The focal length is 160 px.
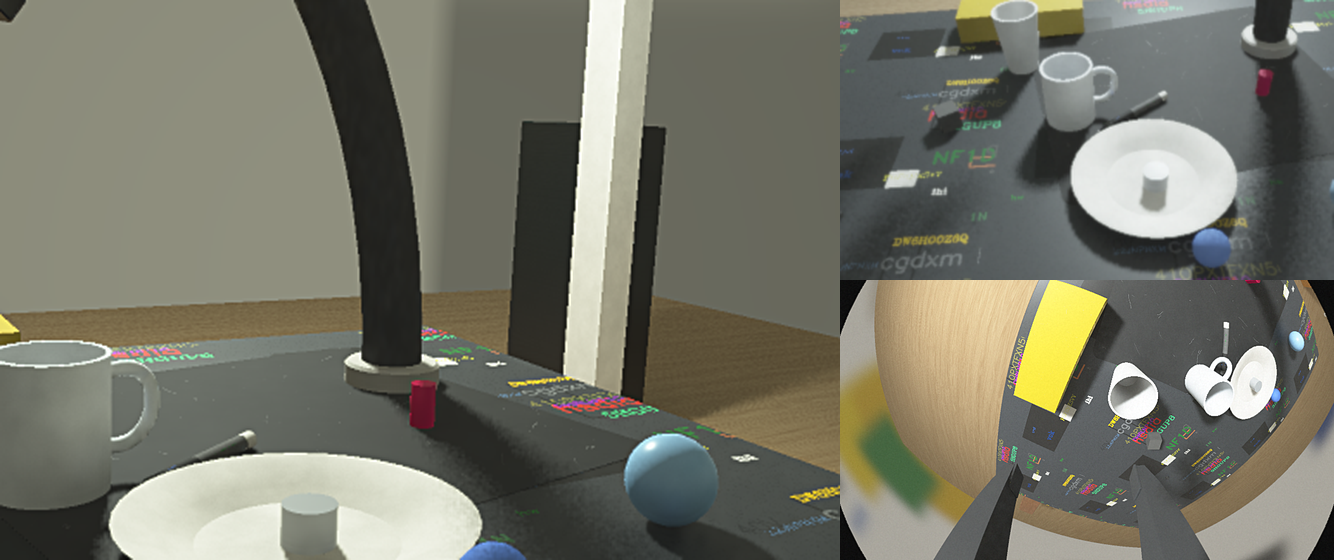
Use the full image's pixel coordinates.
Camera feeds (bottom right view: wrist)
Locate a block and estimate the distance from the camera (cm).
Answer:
[1153, 440], 36.0 cm

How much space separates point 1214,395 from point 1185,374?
80 mm

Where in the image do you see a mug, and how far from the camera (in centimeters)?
(1204, 381), 22.8 centimeters

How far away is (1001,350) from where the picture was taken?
1025 mm

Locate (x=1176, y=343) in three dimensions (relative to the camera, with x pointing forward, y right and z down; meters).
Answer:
(0.258, 0.172, -0.147)

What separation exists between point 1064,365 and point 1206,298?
1.033ft

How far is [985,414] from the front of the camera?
4.604 feet

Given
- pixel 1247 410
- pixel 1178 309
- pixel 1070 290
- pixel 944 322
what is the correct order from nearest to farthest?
pixel 1070 290 → pixel 1178 309 → pixel 1247 410 → pixel 944 322

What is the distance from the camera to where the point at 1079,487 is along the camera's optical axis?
56.6 cm

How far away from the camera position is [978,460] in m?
1.92

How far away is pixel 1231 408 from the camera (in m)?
0.29

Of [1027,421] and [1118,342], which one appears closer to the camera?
[1118,342]

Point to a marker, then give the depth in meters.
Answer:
(1225, 347), 0.226 meters

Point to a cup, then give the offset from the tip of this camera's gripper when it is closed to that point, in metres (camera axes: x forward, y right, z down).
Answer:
[1131,393], offset (0.183, 0.094, -0.090)

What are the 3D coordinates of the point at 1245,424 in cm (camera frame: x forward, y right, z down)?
(32.7, 48.5, 1.3)

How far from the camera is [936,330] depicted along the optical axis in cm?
90.0

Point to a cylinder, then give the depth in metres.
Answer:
[1255,384], 0.234 metres

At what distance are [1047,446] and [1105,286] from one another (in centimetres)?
41.6

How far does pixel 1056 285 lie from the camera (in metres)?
0.19

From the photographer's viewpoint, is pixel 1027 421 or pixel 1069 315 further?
pixel 1027 421

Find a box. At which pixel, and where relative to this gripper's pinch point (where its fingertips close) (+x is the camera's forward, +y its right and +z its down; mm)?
[1057,343], offset (129, -40, -165)

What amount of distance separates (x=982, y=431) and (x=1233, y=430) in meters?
2.00

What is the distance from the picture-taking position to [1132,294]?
0.718ft
